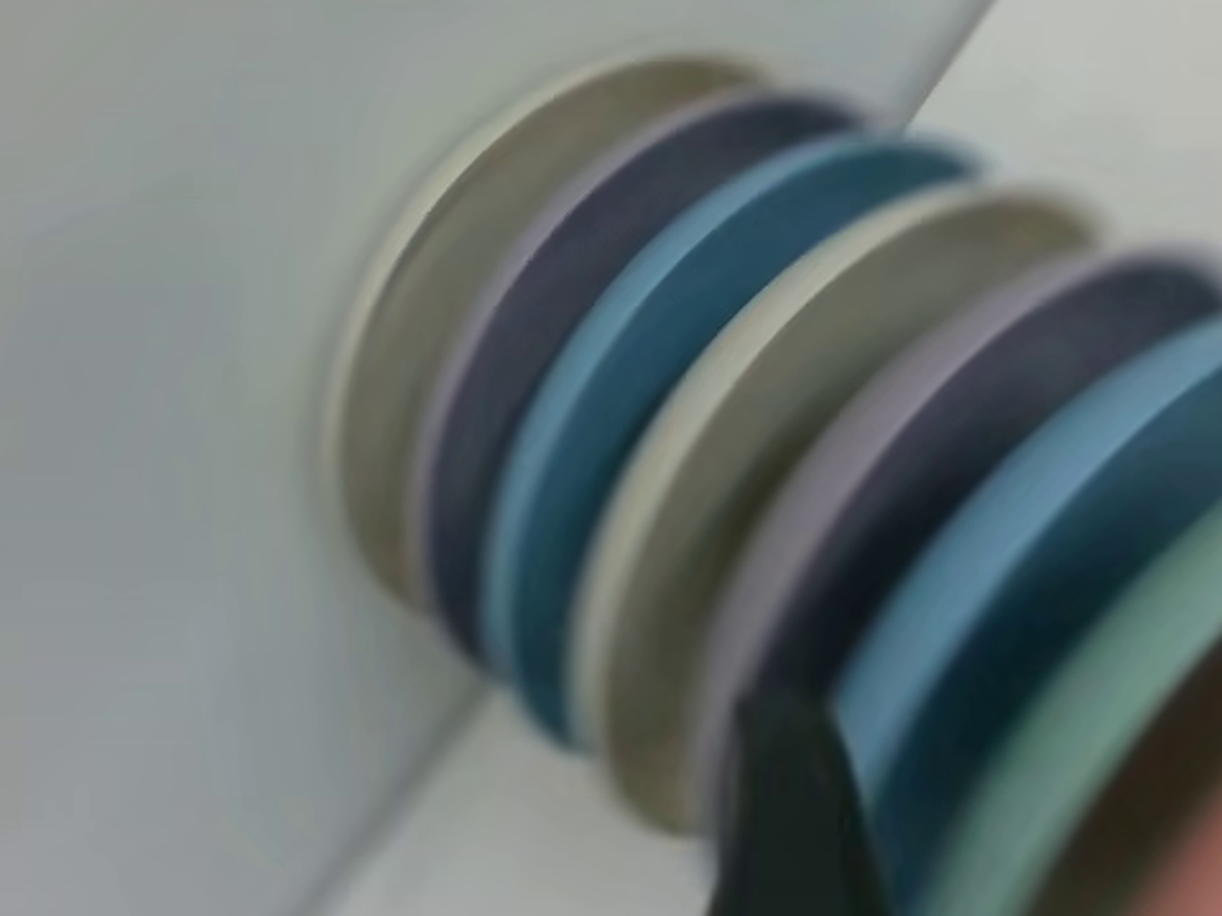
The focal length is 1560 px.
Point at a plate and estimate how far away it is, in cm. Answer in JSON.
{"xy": [758, 396], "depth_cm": 35.5}
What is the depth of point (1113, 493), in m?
0.323
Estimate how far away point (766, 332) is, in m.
0.349
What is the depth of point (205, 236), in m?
0.387
